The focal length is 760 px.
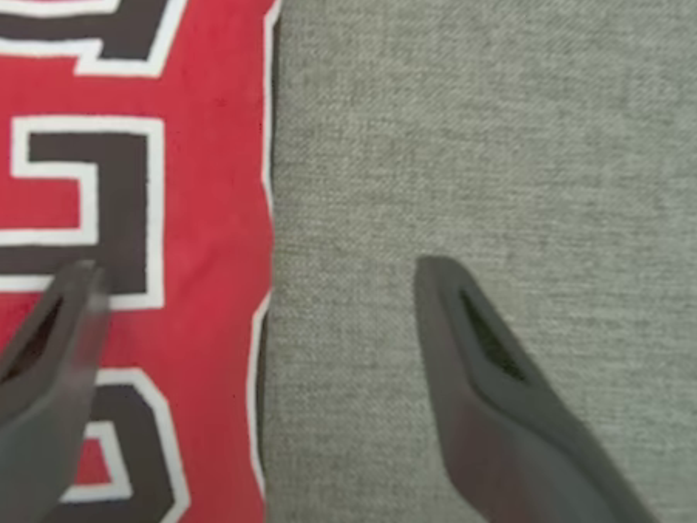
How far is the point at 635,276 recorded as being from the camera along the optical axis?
0.482ft

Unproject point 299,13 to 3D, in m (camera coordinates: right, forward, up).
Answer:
(-0.009, 0.137, 0.045)

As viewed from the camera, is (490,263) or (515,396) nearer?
(515,396)

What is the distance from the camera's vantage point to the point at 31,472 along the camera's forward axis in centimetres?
7.8

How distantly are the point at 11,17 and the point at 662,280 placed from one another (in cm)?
11.9

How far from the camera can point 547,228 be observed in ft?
0.47

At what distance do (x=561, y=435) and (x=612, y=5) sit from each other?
0.320ft

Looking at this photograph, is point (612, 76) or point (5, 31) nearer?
point (5, 31)

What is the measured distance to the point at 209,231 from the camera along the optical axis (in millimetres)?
103

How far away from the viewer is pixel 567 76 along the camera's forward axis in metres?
0.15

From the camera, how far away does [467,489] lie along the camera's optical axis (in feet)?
0.30

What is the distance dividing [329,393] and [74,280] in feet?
0.18

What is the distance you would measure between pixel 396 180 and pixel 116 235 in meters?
0.06

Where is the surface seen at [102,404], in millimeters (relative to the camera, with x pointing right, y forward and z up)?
(-33, 98, -19)

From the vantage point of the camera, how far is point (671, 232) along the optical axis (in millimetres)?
148

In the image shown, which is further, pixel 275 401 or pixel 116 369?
pixel 275 401

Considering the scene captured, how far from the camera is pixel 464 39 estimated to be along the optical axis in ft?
0.47

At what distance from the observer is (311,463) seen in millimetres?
135

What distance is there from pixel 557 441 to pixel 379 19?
87 millimetres

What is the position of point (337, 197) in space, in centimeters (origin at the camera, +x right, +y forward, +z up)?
(-0.2, 13.7, 1.1)
